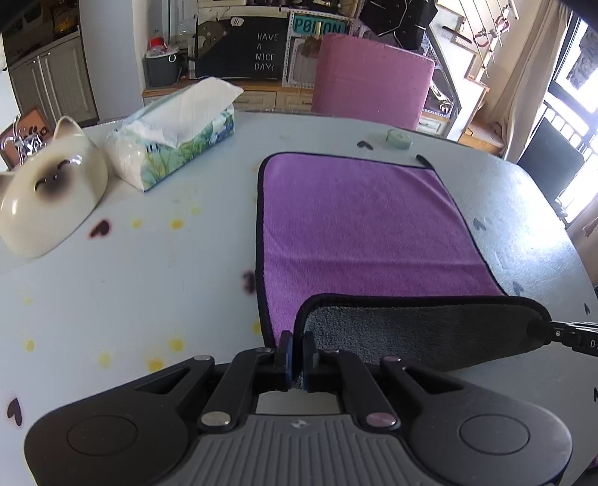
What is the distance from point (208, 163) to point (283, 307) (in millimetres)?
229

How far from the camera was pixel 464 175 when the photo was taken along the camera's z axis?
0.432m

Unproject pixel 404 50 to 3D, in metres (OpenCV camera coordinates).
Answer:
(0.650, -1.353, 1.205)

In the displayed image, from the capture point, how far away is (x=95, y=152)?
0.845 feet

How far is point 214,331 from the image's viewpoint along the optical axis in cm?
23.0

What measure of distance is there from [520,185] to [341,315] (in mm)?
631

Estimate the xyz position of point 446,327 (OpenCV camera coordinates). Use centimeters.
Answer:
(10.7, 4.0, 17.8)

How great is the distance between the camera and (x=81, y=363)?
0.189 meters

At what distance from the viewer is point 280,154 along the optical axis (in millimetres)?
362

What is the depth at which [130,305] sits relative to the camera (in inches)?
8.97

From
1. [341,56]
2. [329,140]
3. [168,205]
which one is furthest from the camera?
[341,56]

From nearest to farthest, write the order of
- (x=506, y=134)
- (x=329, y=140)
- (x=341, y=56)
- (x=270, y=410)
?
1. (x=270, y=410)
2. (x=329, y=140)
3. (x=341, y=56)
4. (x=506, y=134)

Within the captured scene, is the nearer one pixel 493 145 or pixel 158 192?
pixel 158 192

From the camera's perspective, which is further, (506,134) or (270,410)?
(506,134)

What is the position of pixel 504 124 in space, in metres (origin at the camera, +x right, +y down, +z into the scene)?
(2.077, -1.485, 1.926)

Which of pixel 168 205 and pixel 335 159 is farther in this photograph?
pixel 335 159

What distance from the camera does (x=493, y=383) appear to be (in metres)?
0.231

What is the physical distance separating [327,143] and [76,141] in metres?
0.359

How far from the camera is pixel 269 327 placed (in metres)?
0.233

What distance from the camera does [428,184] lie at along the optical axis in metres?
0.378

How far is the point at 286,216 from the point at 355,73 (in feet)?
5.082

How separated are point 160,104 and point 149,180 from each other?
115mm

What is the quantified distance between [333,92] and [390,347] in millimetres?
1682
